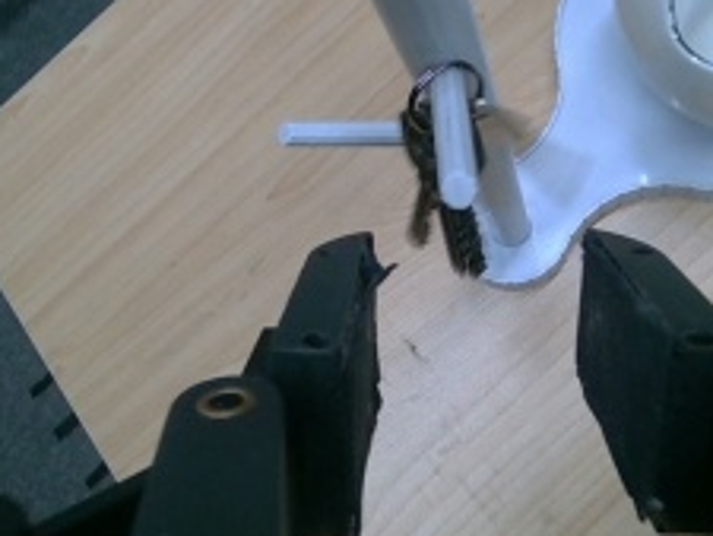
Operator: Straight-line distance, the point at (106, 30) to the point at (232, 42) (cm)? Roughly is fine.
Robot: 9
Operator: More than 70 cm between the camera and the point at (502, 280)? Reply YES or NO.
Robot: NO
Operator: camera to the point at (106, 30) distance pls
(in cm) Roughly is fine.
Robot: 45
Operator: depth from camera for the point at (556, 515)
(in cm) Roughly is fine.
Robot: 31
Operator: Depth estimate for the point at (587, 426), please. (in cm) Roughly is fine.
Robot: 31
Operator: So how far away from us is the point at (115, 277) in this picture (cm)? Roughly is fine.
Robot: 41
Operator: Distance of the point at (232, 42) from camera < 100 cm? Reply YES or NO.
Robot: YES
